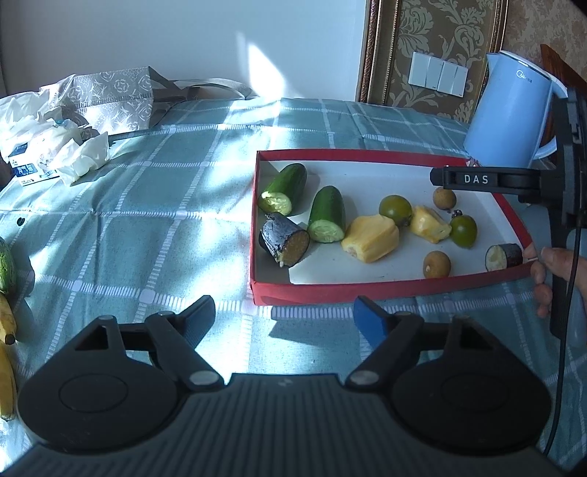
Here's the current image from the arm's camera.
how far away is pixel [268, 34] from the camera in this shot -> 22.2 inches
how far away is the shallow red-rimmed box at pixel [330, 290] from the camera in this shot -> 7.5 inches
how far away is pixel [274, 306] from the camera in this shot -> 8.4 inches
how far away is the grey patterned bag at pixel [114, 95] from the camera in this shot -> 15.2 inches
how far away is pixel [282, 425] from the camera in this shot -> 1.8 inches
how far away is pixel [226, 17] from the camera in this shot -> 20.7 inches
